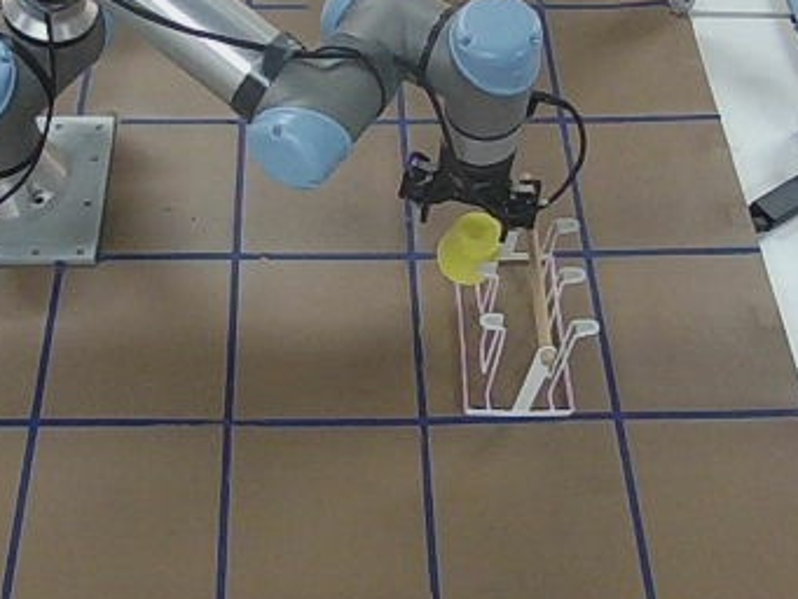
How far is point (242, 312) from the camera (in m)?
1.140
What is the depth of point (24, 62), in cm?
106.2
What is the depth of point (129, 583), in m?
0.971
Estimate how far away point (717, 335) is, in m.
1.115
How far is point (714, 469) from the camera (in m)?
1.028
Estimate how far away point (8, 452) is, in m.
1.044
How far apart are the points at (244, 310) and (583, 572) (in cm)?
52.1
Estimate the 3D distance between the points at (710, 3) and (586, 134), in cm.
46.9
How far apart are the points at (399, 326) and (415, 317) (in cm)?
2.8
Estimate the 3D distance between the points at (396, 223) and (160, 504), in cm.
49.6
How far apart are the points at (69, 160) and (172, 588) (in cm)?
61.1
